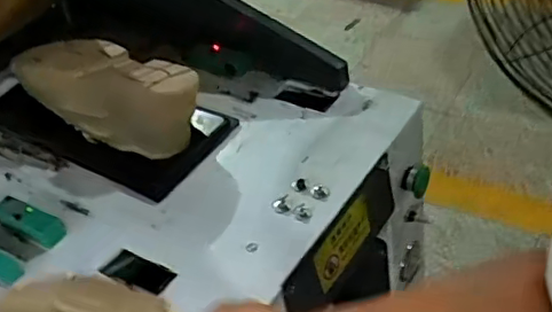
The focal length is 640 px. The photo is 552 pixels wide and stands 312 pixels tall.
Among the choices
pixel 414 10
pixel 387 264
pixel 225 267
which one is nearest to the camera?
pixel 225 267

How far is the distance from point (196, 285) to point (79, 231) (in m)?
0.155

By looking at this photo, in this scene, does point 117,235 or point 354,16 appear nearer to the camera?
point 117,235

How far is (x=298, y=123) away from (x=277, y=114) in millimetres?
34

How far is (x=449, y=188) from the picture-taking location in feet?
6.067

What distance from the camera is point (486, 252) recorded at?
1811 mm

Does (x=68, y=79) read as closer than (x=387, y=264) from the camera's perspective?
Yes

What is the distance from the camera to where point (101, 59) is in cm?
80.9

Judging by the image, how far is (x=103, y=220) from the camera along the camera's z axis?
68.8cm

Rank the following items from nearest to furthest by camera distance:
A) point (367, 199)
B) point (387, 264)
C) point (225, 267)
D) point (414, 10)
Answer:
point (225, 267)
point (367, 199)
point (387, 264)
point (414, 10)

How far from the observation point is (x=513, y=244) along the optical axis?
1845 mm

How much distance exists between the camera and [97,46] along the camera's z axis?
83.2cm

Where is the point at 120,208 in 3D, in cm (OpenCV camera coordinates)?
(-16.8, 5.7, 69.6)

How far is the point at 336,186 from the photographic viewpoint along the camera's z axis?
2.236ft

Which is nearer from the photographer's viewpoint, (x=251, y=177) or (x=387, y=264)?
(x=251, y=177)

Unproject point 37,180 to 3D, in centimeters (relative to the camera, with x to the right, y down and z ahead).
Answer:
(-28.6, 3.0, 76.8)

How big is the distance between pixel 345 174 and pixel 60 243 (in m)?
0.312

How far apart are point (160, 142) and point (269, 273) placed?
0.214 meters

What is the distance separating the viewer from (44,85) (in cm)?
78.5

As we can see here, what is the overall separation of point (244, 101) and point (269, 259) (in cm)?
26.8

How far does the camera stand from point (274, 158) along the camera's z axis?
73.4 cm

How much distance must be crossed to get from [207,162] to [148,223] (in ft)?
0.319

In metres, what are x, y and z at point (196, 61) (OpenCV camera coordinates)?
(-0.115, -0.137, 0.932)
